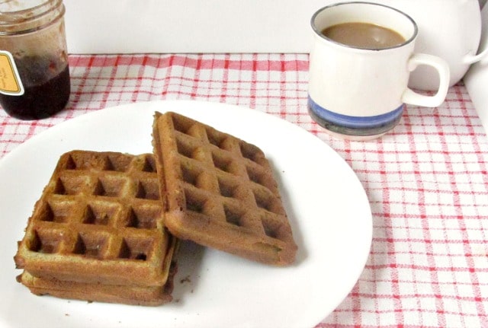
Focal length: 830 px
(1) Checking: how far is the mug handle at (442, 81) from the waffle at (98, 224)? Reply in plain English.
Solution: Best guess: 30.0 centimetres.
(2) How far is the point at (285, 0) from the point at (145, 173)? Reply in plain English.
Solution: Approximately 25.3 centimetres.
(3) depth of the mug handle at (442, 81)
Reply in plain English.
Solution: 67.9 centimetres, roughly.
